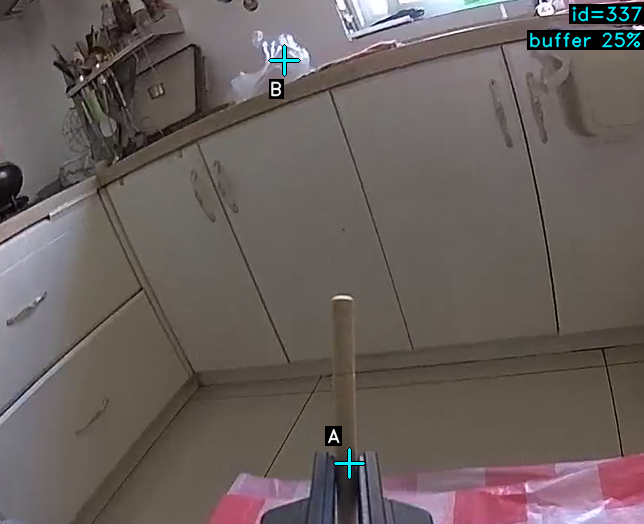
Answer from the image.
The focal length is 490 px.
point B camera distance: 48.2 inches
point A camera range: 4.2 inches
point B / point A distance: 49.9 inches
